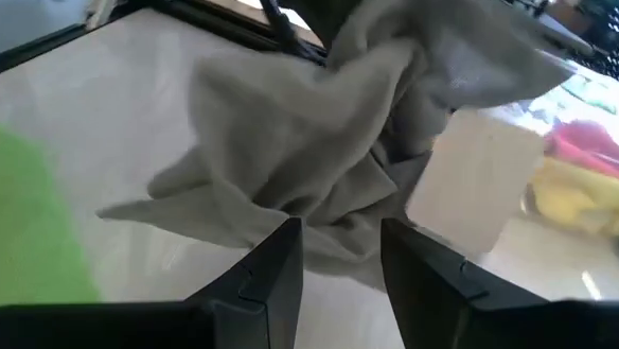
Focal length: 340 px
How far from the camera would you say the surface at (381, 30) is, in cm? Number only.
13.9
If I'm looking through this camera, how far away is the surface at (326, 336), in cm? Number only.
23.0
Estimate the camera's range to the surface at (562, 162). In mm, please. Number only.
372
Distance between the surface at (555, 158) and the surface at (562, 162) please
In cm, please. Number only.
0.8
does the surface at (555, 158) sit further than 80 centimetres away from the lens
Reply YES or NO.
NO
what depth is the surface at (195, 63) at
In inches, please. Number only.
16.5
